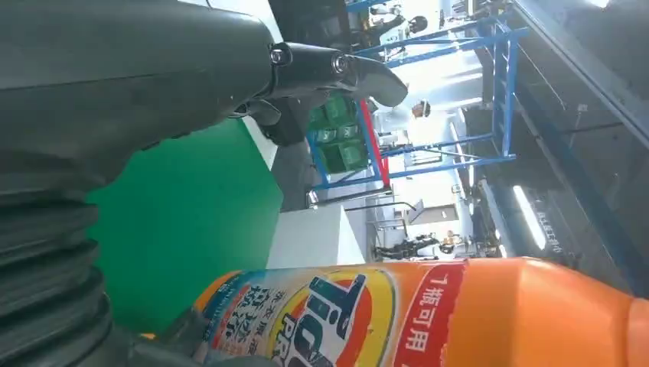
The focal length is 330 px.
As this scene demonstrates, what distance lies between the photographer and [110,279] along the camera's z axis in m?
0.404
